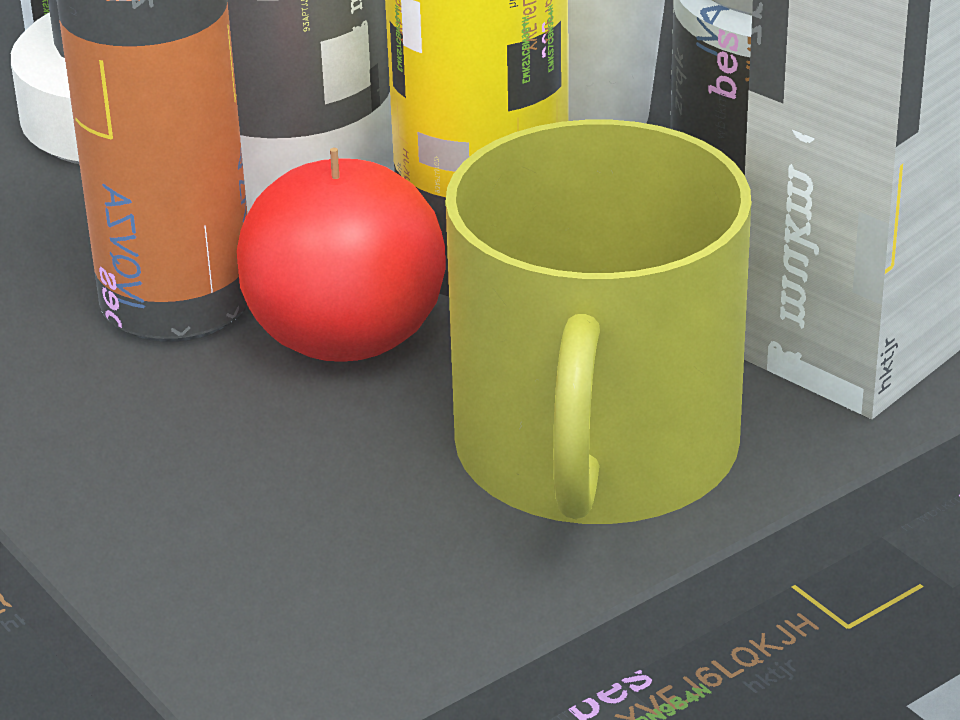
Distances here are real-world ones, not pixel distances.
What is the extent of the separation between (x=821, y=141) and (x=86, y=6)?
0.227 meters

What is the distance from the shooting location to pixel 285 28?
81.3 cm

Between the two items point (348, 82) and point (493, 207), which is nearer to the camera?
point (493, 207)

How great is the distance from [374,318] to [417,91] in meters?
0.079

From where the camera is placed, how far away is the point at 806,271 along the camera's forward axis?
0.751m

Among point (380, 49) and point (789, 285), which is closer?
point (789, 285)

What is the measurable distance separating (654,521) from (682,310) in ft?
0.241

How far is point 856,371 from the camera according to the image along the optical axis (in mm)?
756

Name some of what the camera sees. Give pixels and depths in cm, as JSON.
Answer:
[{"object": "mug", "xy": [598, 325], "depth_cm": 67.9}]

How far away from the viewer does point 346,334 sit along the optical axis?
2.511 ft

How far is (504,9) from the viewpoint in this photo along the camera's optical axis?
0.761m

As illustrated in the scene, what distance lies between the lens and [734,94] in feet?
2.731

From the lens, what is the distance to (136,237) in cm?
77.9

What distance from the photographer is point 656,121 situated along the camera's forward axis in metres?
0.920

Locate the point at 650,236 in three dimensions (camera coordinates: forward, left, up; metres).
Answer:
(0.761, -0.054, 0.039)

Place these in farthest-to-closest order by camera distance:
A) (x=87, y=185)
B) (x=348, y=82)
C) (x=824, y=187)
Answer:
(x=348, y=82), (x=87, y=185), (x=824, y=187)

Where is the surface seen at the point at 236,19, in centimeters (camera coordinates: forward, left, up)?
(81.2, 8.2, 11.5)

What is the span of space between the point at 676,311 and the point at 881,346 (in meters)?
0.093
